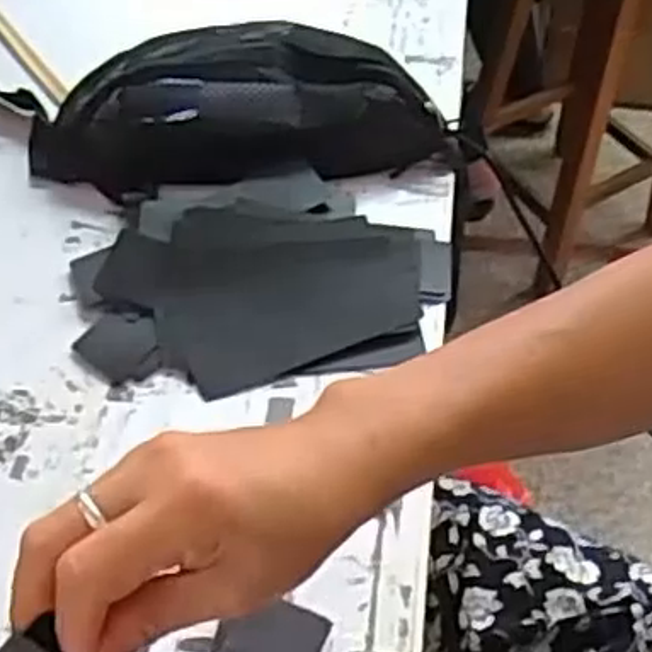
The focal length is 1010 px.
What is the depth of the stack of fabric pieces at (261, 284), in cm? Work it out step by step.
Edge pixels: (78, 303), (450, 248)
True span ≈ 24.9 cm
Apparent span = √((450 - 78)² + (303 - 248)²) = 376 px
Distance = focal length · true span / apparent span = 1010 · 24.9 / 376 = 66.9 cm
